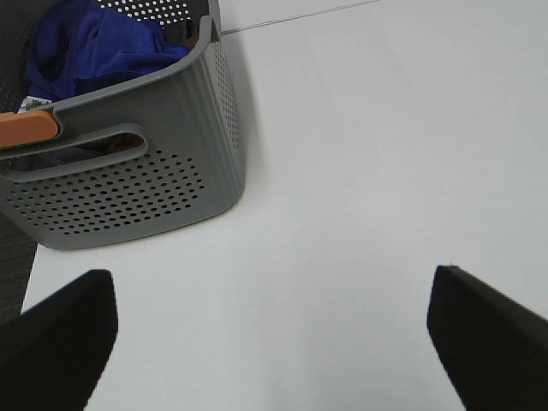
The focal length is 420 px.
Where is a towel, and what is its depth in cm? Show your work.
Position in the image: (91, 47)
Opposite edges: (27, 60), (156, 22)
Apparent size = √((156 - 27)² + (60 - 22)²) = 134 px
True size ≈ 17.4 cm
Depth = focal length × true size / apparent size = 420 × 17.4 / 134 = 54.5 cm
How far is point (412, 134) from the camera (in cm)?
48.9
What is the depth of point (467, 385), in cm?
10.2
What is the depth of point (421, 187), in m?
0.441
